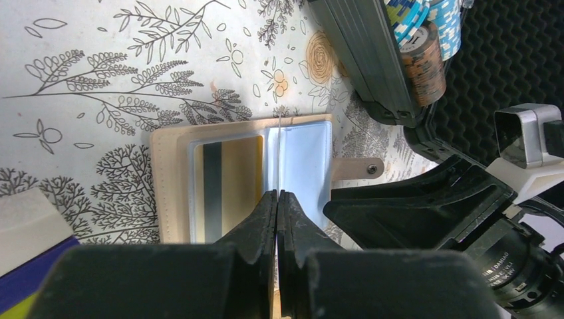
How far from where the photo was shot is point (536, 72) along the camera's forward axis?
13.99 inches

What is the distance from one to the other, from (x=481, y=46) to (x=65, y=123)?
0.42m

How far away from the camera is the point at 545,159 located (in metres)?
0.20

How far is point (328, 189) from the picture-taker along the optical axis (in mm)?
247

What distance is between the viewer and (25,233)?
0.263 feet

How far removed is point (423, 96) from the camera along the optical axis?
0.25 meters

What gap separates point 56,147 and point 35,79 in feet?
0.08

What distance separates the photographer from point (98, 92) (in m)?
0.11

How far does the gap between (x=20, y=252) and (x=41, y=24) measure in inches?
2.99

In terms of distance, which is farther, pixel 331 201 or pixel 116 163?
pixel 331 201

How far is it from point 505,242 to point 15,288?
0.26m

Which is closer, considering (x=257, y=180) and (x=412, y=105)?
(x=257, y=180)

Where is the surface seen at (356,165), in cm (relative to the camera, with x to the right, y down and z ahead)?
(7.2, 0.3, 28.3)

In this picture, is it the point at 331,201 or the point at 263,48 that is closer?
the point at 263,48

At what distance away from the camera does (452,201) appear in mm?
196

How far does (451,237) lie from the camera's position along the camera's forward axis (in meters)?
0.19

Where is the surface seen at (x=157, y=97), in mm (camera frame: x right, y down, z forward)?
(-59, -30, 133)
